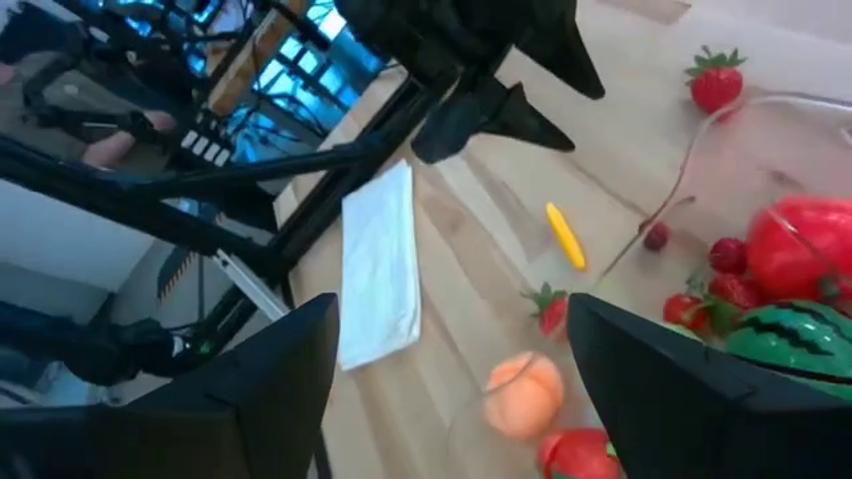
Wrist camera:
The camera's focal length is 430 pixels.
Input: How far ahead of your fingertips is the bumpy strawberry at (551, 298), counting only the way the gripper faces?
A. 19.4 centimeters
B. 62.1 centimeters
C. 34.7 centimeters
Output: A. 19.4 centimeters
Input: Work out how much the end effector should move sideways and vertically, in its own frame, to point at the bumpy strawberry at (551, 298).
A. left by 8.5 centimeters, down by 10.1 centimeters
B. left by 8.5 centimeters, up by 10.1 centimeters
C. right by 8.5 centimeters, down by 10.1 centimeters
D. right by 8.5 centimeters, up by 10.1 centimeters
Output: C. right by 8.5 centimeters, down by 10.1 centimeters
